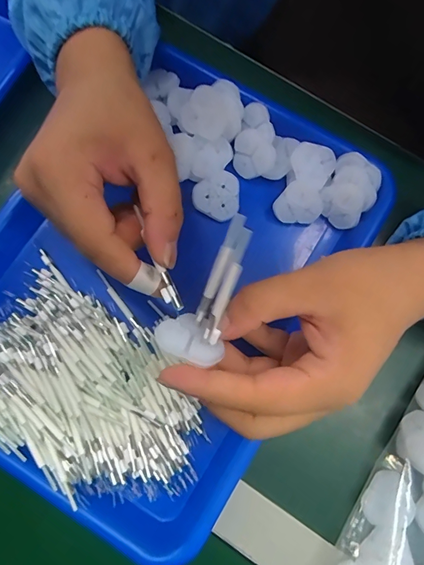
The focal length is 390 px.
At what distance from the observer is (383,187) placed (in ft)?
0.981

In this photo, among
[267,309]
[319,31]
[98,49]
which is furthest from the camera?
[319,31]

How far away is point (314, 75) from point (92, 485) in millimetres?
398

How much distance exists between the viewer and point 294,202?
306 mm

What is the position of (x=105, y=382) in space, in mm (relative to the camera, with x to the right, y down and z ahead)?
(-74, 69, 273)

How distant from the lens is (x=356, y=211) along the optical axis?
0.299 m

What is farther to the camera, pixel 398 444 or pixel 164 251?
pixel 398 444

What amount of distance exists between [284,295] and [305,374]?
4.1cm

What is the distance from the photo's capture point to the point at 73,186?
19.3cm

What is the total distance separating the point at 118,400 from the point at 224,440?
84 mm

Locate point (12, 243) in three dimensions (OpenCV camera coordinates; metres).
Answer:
(-0.156, -0.031, 0.306)

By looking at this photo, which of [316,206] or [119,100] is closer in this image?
[119,100]

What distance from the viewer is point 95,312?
29.6 centimetres

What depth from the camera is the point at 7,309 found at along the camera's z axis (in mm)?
299

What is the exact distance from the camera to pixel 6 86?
0.323 meters

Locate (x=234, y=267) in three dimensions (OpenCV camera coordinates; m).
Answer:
(0.011, -0.007, 0.188)

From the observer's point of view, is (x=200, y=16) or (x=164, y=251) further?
(x=200, y=16)

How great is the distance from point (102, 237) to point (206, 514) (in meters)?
0.194

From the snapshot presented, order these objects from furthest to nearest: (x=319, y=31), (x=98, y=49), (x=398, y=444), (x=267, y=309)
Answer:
(x=319, y=31) > (x=398, y=444) > (x=98, y=49) > (x=267, y=309)

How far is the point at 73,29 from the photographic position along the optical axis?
24.4cm

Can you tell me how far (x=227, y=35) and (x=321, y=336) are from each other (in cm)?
31.1

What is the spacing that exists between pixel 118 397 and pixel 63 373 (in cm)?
4.1

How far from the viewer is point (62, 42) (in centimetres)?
25.1
